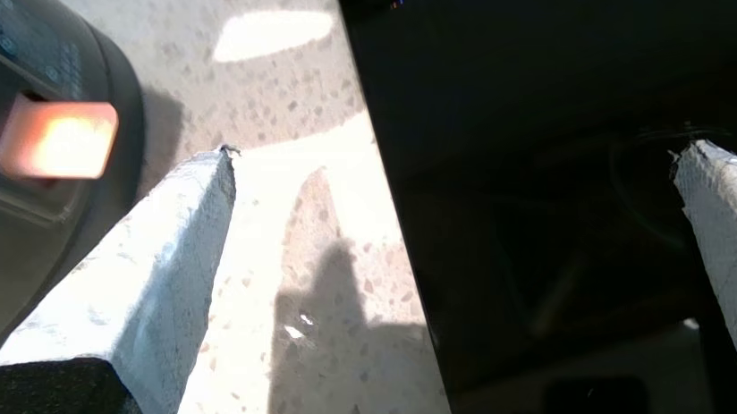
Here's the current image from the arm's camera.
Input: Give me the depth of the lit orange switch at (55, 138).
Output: 5.5 inches
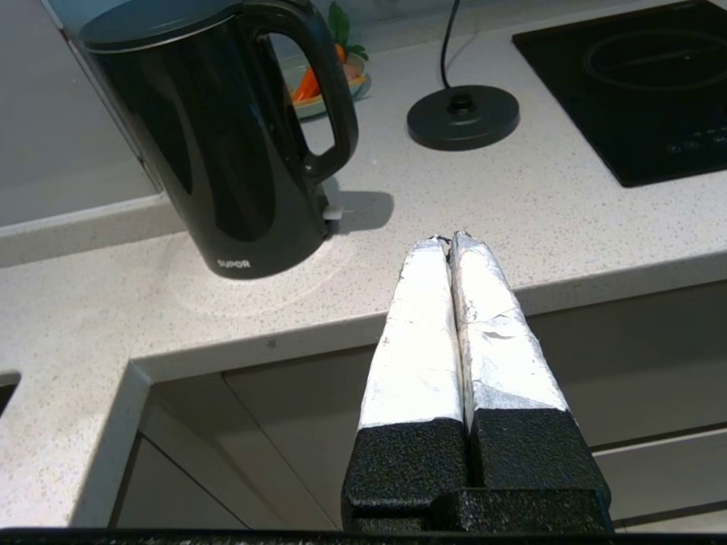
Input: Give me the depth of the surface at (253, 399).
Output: 19.9 inches
